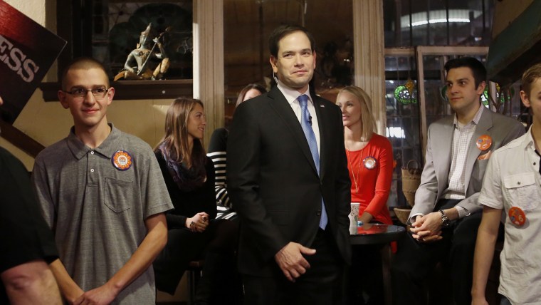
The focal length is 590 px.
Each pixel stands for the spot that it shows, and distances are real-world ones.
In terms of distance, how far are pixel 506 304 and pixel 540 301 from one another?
15 centimetres

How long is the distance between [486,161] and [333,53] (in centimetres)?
238

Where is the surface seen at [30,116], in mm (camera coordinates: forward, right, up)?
(5051, -2065, 309)

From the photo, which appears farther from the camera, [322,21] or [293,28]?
[322,21]

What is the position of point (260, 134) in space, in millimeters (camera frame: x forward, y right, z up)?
(2391, -39, 74)

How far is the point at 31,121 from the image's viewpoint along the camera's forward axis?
504 centimetres

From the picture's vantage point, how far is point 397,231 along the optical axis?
3125 mm

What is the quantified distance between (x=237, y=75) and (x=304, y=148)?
2.90 metres

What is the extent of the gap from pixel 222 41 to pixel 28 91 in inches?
105

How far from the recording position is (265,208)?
2.33 meters

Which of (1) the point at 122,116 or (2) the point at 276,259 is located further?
(1) the point at 122,116

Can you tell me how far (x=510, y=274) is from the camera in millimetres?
2498

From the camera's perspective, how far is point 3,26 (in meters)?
2.60

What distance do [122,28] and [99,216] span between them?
362 cm

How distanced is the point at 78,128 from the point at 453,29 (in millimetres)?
4335

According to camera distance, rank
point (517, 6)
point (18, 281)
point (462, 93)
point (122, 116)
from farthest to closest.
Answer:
point (122, 116) > point (517, 6) > point (462, 93) > point (18, 281)

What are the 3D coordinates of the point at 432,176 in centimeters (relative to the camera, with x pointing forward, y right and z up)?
(339, 93, -14)

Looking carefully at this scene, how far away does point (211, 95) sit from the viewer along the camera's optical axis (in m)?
5.07

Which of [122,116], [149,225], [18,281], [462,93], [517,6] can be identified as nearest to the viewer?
[18,281]

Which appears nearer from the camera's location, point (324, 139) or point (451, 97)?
point (324, 139)

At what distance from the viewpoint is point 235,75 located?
16.9 feet

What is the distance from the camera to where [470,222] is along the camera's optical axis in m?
3.07

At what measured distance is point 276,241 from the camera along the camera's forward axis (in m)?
2.26
